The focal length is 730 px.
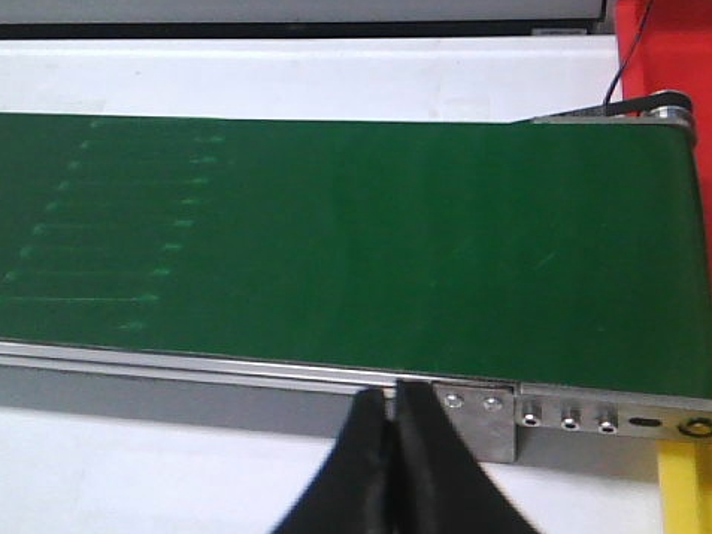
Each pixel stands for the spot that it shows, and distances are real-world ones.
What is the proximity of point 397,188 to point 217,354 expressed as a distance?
0.382 ft

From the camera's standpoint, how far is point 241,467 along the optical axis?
35.8 centimetres

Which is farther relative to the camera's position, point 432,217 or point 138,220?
point 138,220

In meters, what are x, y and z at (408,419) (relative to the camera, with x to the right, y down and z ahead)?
(0.007, 0.021, 0.099)

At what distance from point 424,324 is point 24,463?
0.22 meters

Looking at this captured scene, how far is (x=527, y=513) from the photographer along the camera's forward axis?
0.32 meters

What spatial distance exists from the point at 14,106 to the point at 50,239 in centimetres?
24.5

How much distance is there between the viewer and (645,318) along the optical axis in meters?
0.29

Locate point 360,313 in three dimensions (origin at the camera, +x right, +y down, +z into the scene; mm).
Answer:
(2, 20, 315)

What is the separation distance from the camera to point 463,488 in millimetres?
82

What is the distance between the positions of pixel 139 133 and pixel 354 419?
0.34 meters

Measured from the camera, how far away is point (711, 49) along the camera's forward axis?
0.48m

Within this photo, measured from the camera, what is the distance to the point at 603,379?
27.9 centimetres

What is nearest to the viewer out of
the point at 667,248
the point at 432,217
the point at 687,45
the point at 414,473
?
the point at 414,473

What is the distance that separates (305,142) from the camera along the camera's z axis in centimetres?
38.5

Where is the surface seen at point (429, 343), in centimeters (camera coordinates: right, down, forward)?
(3.0, 3.1, 30.1)

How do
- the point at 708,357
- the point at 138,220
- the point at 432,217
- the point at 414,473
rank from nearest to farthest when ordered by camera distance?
the point at 414,473 < the point at 708,357 < the point at 432,217 < the point at 138,220

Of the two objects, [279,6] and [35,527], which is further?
[279,6]

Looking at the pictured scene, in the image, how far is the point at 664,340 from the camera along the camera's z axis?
285mm

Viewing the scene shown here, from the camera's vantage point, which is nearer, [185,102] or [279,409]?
[279,409]

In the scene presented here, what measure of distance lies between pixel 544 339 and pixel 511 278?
3.3cm

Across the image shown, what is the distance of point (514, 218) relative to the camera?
334 mm

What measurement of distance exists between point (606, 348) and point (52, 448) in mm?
273
